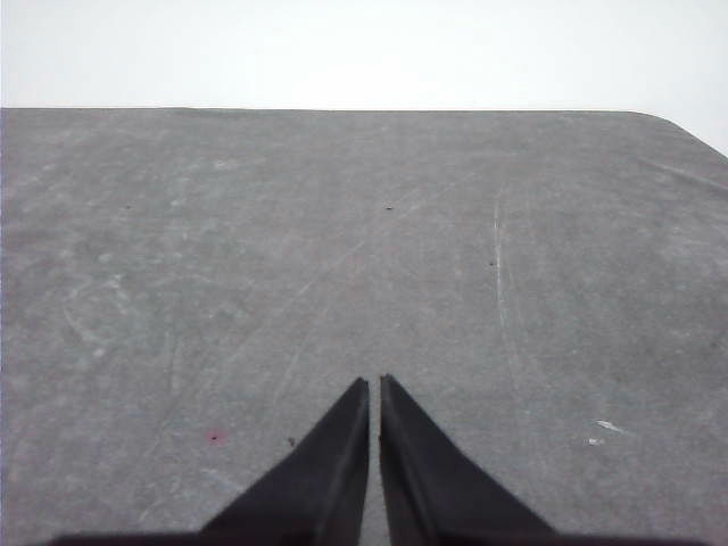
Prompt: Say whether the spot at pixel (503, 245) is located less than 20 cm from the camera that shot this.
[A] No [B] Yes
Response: [A] No

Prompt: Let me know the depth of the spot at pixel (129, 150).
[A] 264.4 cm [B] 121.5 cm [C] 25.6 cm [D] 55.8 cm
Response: [D] 55.8 cm

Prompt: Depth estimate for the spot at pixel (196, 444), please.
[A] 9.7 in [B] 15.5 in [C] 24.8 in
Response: [A] 9.7 in

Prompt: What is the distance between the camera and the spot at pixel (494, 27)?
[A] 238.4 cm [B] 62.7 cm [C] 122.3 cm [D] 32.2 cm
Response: [B] 62.7 cm

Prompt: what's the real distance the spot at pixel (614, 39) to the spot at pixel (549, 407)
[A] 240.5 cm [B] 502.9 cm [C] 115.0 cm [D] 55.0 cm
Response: [D] 55.0 cm

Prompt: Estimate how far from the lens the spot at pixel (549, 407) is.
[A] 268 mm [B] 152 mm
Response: [A] 268 mm

